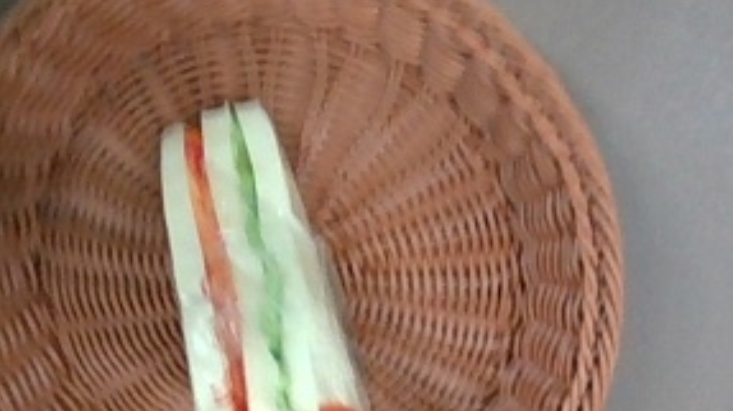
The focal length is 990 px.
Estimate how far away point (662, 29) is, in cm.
40.7
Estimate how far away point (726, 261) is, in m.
0.43
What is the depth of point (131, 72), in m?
0.42
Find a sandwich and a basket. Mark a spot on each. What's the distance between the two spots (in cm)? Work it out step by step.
Sandwich: pixel (254, 294), depth ≈ 35.7 cm
Basket: pixel (62, 95), depth ≈ 41.2 cm
Offset across the image ≈ 12.2 cm
Depth offset = 41.2 - 35.7 = 5.5 cm
Straight-line distance = sqrt(offset across the image^2 + depth offset^2) = sqrt(12.2^2 + 5.5^2) = 13.4 cm
